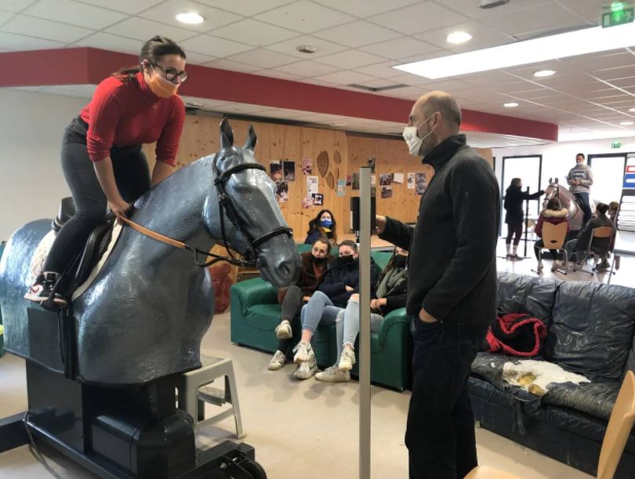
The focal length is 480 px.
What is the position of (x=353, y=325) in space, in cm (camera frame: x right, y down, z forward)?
(27, 64, 358)

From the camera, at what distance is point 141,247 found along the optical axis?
1696 mm

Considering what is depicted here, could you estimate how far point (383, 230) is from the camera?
2.02 metres

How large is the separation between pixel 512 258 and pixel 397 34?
6239 millimetres

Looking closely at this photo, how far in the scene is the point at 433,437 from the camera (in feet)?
5.60

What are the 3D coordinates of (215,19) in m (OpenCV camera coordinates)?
(-0.79, -1.70, 3.74)

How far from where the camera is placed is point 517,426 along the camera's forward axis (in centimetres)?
268

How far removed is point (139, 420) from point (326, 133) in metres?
6.74

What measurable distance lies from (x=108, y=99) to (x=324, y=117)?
17.9 feet

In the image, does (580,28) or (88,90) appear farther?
(88,90)

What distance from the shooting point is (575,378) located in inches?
106

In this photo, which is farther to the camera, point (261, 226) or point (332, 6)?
point (332, 6)

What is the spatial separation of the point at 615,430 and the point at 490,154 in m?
12.3

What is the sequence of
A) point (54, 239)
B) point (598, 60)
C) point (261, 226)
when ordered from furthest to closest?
point (598, 60) > point (54, 239) > point (261, 226)

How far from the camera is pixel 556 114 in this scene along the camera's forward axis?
8.70 metres

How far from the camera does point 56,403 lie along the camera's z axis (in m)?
2.26

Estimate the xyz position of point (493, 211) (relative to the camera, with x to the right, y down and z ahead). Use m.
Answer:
(0.59, -0.09, 1.61)

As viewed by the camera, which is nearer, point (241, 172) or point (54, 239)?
point (241, 172)

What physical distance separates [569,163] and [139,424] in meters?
13.5

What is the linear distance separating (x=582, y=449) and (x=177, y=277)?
2199 millimetres

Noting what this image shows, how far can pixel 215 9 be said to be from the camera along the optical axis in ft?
11.5

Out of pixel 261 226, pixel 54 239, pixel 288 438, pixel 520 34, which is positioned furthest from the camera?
pixel 520 34

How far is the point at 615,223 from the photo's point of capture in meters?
7.67
